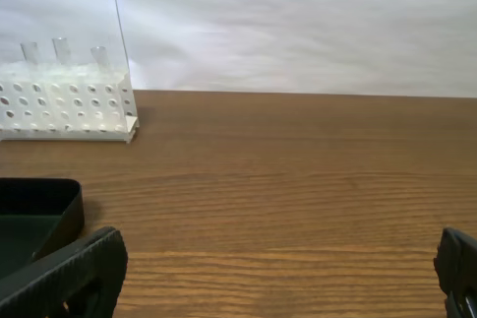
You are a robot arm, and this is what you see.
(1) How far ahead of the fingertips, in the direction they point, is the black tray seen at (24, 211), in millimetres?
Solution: 146 mm.
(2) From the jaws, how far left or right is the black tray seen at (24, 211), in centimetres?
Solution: It's 26.7 cm left.
